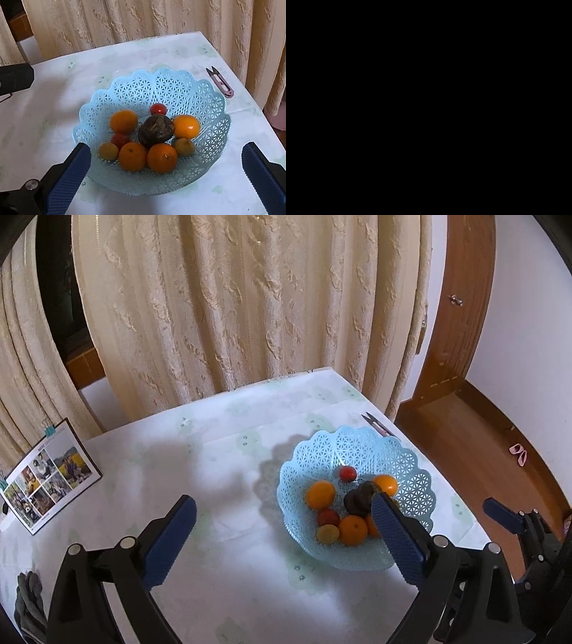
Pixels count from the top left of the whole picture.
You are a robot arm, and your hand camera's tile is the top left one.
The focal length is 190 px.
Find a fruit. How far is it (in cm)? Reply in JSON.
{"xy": [156, 132], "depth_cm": 23.5}
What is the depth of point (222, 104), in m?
0.250
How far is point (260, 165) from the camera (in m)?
0.082
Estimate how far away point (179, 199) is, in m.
0.205
